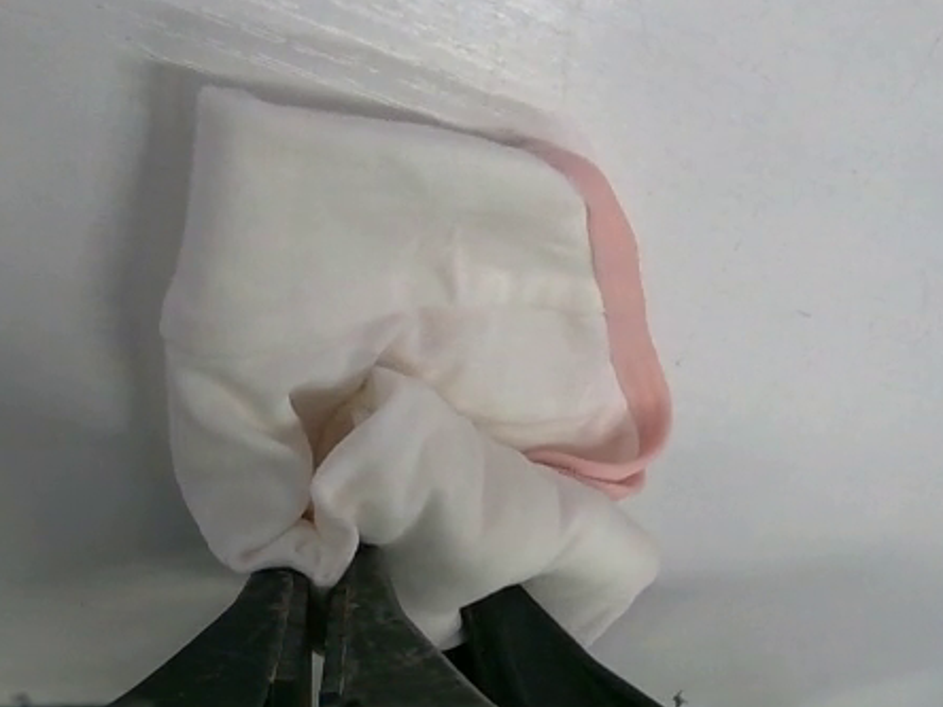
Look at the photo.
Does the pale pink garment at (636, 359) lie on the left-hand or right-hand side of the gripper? right
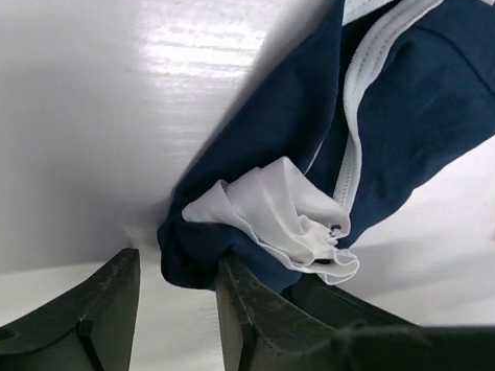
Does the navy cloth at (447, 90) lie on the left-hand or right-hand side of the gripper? right
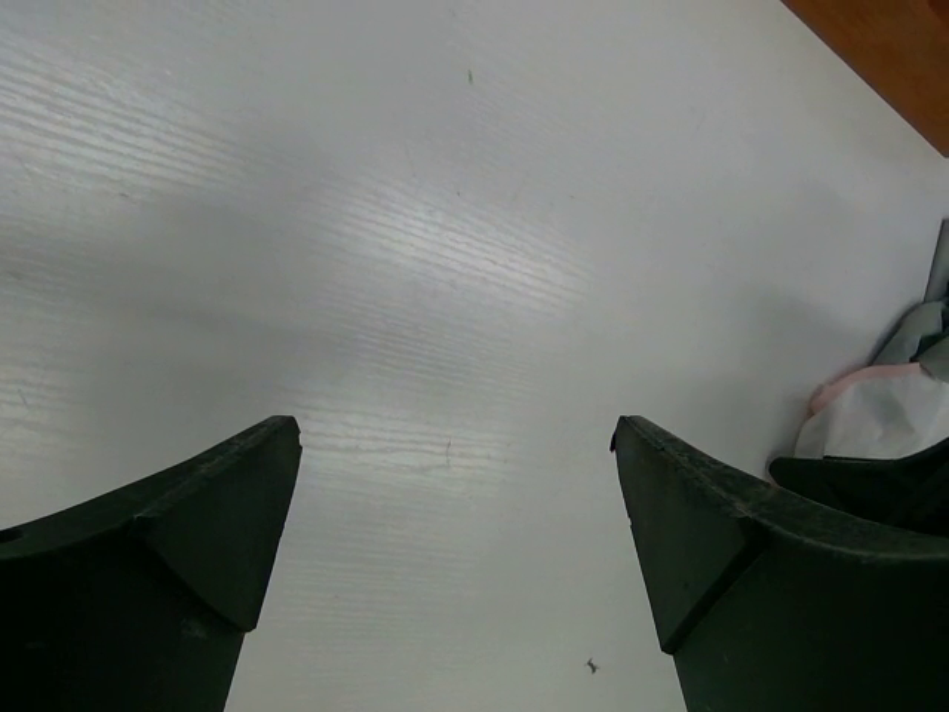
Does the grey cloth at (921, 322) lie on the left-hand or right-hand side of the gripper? right
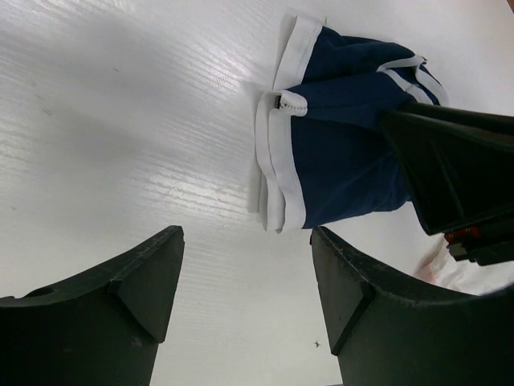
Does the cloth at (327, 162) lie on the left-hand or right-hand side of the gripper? right
